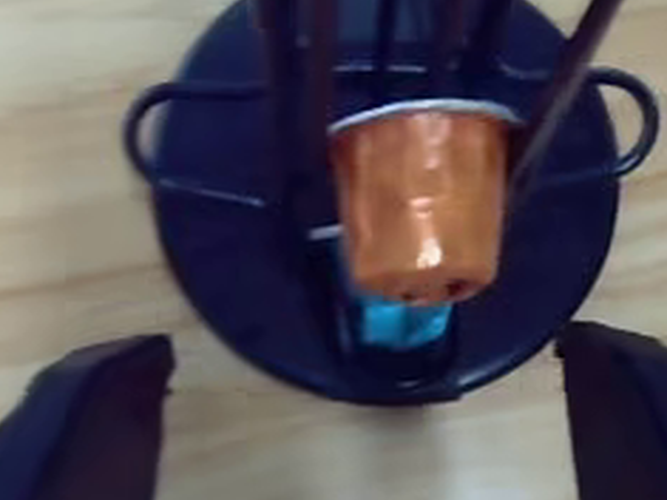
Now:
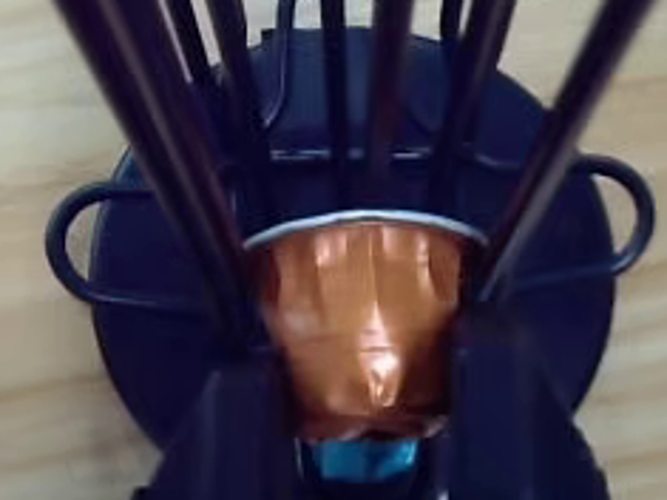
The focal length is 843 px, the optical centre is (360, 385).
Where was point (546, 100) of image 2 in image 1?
[561, 26]
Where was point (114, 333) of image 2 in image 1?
[176, 225]
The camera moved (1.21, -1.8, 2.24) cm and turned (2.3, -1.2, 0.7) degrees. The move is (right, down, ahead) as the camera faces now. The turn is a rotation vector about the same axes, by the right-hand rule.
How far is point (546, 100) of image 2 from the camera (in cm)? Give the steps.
In image 1: (561, 26)
Lens distortion: small
Corrected for the turn = (561, 26) rotated by (-2.3, 1.2, -0.7) degrees = (572, 61)
Parallax in y = 61 - 100 = -39 px
Pixels from centre = 61 - 385 = -324 px
Depth = (focal length * move down - pixels from centre * move ahead) / parallax = (843 * (-1.8) - (-324) * 2.24) / (-39) = (-1517.4 - (-725.76)) / (-39) = -791.64 / (-39) = 20.3 cm
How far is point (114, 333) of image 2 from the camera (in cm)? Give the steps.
In image 1: (176, 225)
Lens distortion: small
Corrected for the turn = (176, 225) rotated by (-2.3, 1.2, -0.7) degrees = (194, 263)
Parallax in x = 194 - 114 = 80 px
Pixels from centre = 194 - 360 = -166 px
Depth = (focal length * move right - pixels from centre * move ahead) / parallax = (843 * 1.21 - (-166) * 2.24) / 80 = (1020.03 - (-371.84)) / 80 = 1391.87 / 80 = 17.4 cm
